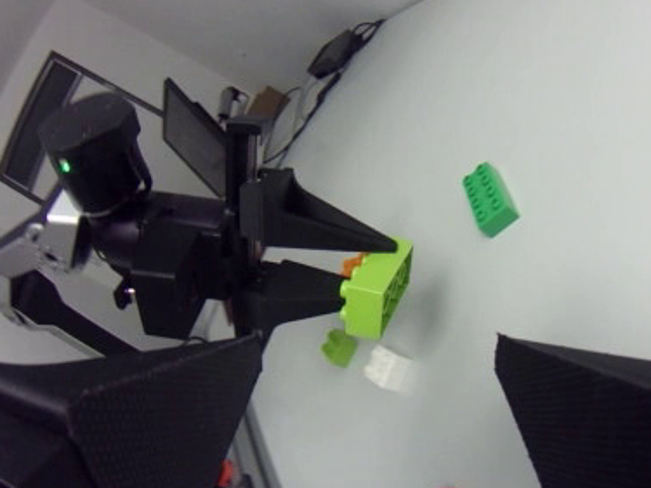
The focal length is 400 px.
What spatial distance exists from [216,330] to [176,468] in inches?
38.40

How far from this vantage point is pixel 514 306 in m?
0.255

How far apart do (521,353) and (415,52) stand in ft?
2.207

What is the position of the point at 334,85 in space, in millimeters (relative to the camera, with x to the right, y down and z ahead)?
(15, -439, 1042)

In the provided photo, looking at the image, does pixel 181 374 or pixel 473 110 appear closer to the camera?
pixel 181 374

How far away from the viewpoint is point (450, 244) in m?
0.348

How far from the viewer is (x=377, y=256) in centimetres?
22.1

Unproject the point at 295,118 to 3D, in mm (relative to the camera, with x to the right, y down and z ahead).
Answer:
(-106, -416, 1280)

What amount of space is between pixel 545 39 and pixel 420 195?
0.762 feet

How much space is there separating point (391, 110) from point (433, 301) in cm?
38.3

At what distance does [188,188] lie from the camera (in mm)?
2622

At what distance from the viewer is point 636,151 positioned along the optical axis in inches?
8.08

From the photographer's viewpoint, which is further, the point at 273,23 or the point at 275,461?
the point at 273,23

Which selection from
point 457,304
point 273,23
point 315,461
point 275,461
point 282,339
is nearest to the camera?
point 457,304

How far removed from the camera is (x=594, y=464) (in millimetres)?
54

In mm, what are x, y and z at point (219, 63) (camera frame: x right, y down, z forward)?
(-696, -1118, 2242)

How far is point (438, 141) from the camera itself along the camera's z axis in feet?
1.454

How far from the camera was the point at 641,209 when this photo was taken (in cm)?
19.0

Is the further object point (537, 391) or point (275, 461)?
point (275, 461)

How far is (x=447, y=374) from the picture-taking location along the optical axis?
0.933 feet

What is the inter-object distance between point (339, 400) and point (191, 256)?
0.260 meters

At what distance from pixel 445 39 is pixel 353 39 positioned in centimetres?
54.2

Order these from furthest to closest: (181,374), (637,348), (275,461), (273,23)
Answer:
(273,23)
(275,461)
(637,348)
(181,374)
